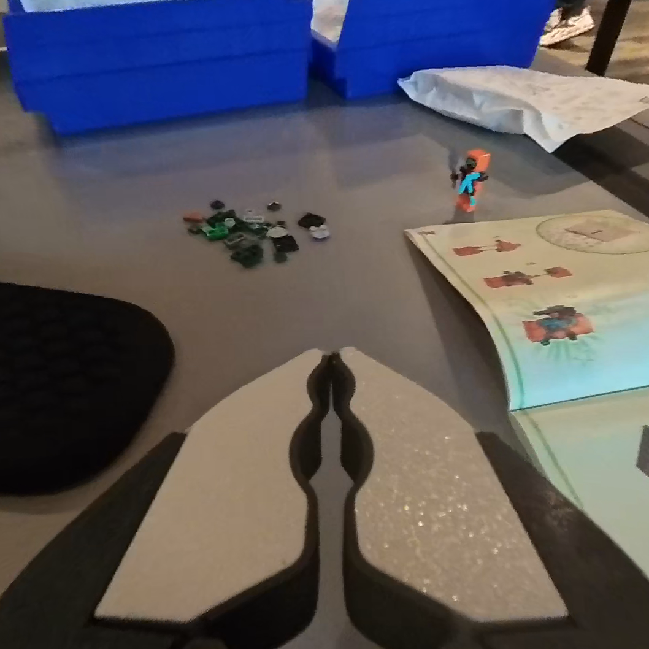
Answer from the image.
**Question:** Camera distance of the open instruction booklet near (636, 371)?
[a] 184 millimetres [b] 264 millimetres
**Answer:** [b]

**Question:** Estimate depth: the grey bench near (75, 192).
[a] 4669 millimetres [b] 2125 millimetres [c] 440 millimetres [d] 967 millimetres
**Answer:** [c]

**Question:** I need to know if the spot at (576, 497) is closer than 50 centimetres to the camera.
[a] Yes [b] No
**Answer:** [a]

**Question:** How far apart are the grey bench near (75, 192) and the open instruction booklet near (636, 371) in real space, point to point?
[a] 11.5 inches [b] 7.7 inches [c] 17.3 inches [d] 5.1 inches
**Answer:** [c]

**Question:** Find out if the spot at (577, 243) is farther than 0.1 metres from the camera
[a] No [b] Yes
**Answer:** [b]

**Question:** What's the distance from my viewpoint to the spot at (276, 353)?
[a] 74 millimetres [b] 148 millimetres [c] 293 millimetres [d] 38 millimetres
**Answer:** [c]

